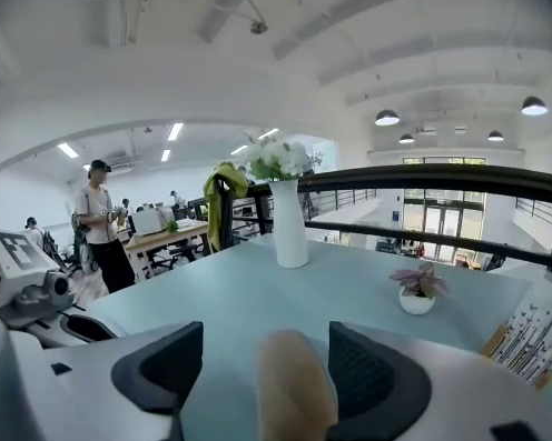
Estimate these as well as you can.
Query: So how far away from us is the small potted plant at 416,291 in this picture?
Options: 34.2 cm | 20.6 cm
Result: 20.6 cm
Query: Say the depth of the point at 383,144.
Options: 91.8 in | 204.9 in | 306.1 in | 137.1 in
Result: 204.9 in
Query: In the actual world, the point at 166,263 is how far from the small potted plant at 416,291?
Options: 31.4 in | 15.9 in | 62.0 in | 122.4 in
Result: 122.4 in
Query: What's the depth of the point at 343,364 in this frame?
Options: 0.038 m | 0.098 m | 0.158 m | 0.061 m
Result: 0.061 m
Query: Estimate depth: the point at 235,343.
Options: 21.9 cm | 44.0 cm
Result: 21.9 cm
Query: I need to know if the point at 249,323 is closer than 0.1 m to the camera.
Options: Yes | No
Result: No
